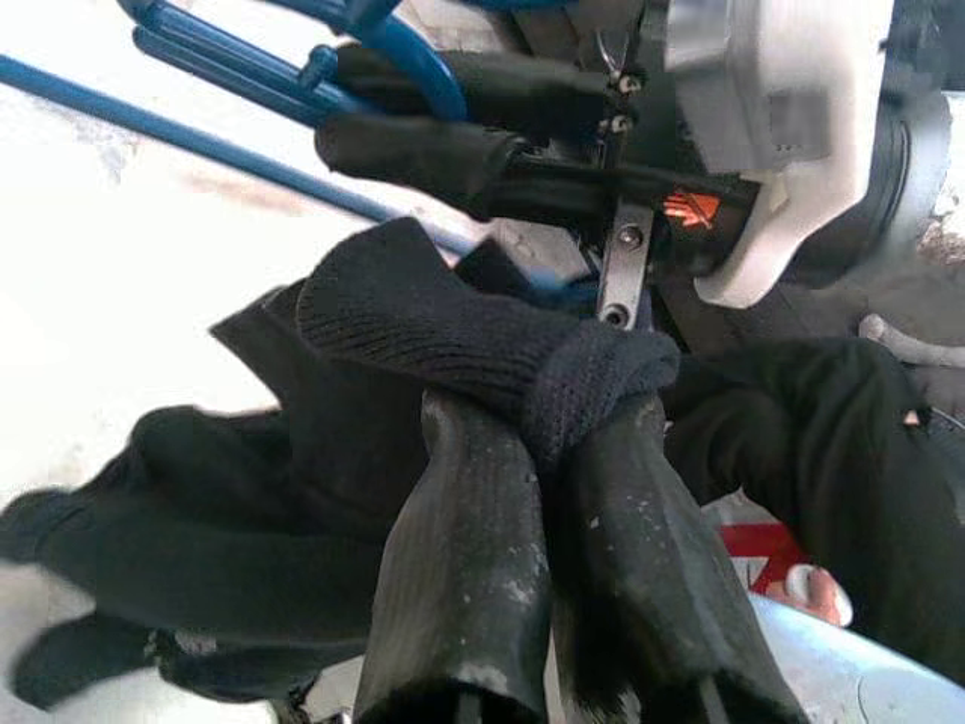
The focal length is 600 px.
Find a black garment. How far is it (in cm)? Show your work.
Location: (789, 421)
Edges: (804, 547), (923, 401)
Apparent span = sqrt((923 - 804)^2 + (547 - 401)^2) = 188 px
Real span ≈ 25.0 cm
Distance from the camera = focal length * real span / apparent span = 600 * 25.0 / 188 = 79.8 cm
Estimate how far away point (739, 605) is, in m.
0.060
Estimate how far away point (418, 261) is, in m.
0.118
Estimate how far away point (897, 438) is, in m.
0.768
